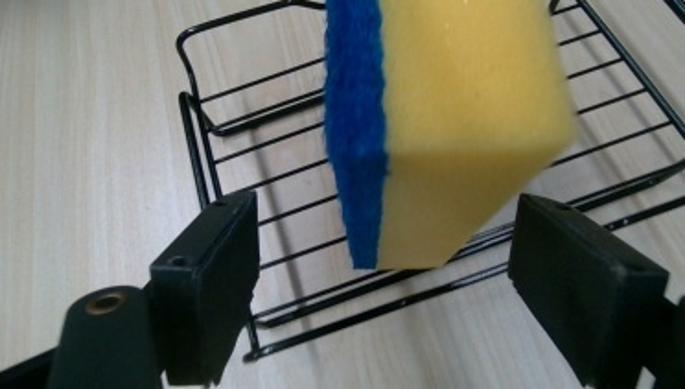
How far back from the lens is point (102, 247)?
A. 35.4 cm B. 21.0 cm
B
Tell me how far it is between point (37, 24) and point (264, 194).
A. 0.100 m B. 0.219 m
B
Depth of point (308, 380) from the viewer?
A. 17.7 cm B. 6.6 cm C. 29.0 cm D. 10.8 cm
A
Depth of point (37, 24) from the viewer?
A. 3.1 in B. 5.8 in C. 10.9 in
C
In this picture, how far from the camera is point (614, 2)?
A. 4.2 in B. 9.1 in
B
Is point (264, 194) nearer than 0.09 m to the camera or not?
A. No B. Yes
A
